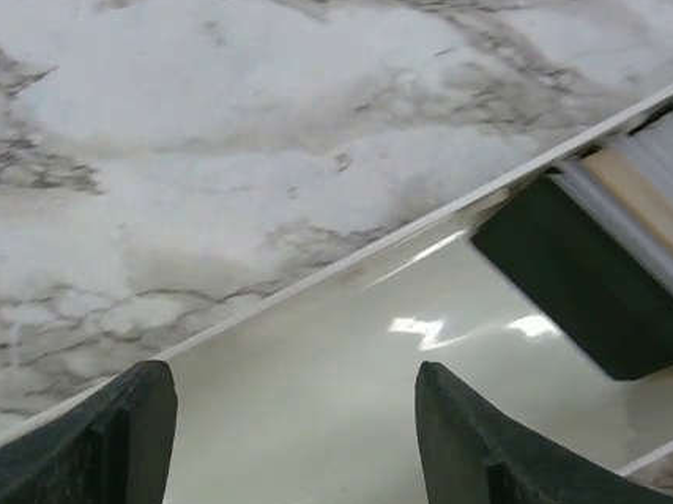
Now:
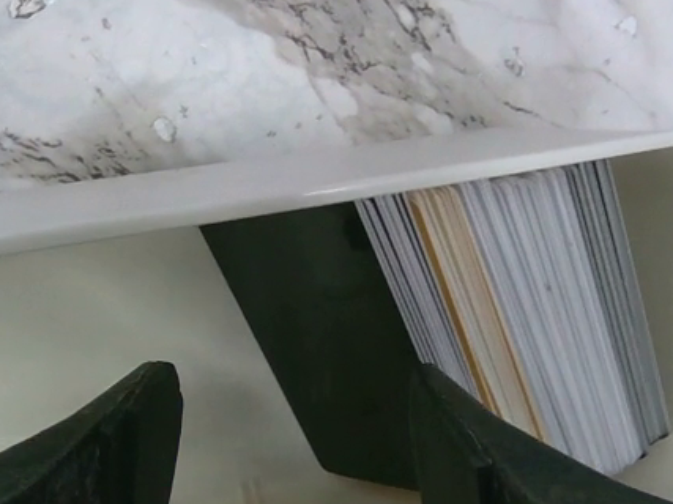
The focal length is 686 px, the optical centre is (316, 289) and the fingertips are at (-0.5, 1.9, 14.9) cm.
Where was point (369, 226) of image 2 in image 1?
[569, 187]
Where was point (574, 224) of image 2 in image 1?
out of view
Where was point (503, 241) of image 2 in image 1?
[655, 167]
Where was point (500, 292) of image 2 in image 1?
[669, 197]
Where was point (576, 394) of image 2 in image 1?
out of view
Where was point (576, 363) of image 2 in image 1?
out of view
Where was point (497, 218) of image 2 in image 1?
[644, 155]
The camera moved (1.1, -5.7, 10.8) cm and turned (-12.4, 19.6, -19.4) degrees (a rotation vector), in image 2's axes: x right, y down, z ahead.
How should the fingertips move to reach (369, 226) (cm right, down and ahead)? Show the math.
Same point in image 1: (569, 187)
Lens distortion: small
Corrected for the turn = (569, 187) rotated by (12.4, -19.6, 19.4) degrees = (376, 93)
Shift in y = 93 - 226 = -133 px
Pixels from centre = 93 - 289 = -196 px
Depth = (focal length · move down - pixels from centre · move ahead) / shift = (686 · (-5.7) - (-196) · 10.8) / (-133) = (-3910.2 - (-2116.8)) / (-133) = -1793.4 / (-133) = 13.5 cm
Right of the camera = (x - centre x) · depth / focal length = (369 - 316) · 13.5 / 686 = 1.0 cm
Down from the camera = (y - centre y) · depth / focal length = (226 - 289) · 13.5 / 686 = -1.2 cm
From the fingertips = (right, down, depth) - fingertips = (1.0, -1.2, 13.5) - (-0.5, 1.9, 14.9) = (1.5, -3.1, -1.4) cm
Would the fingertips close on that exact spot? no
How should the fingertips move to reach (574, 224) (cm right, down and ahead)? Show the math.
Same point in image 1: out of view, so can't triangulate
Depth ≈ 15.3 cm
Right of the camera = (x - centre x) · depth / focal length = (574 - 316) · 15.3 / 686 = 5.8 cm
Down from the camera = (y - centre y) · depth / focal length = (224 - 289) · 15.3 / 686 = -1.4 cm
From the fingertips = (right, down, depth) - fingertips = (5.8, -1.4, 15.3) - (-0.5, 1.9, 14.9) = (6.3, -3.3, 0.4) cm
Would the fingertips close on that exact spot? no
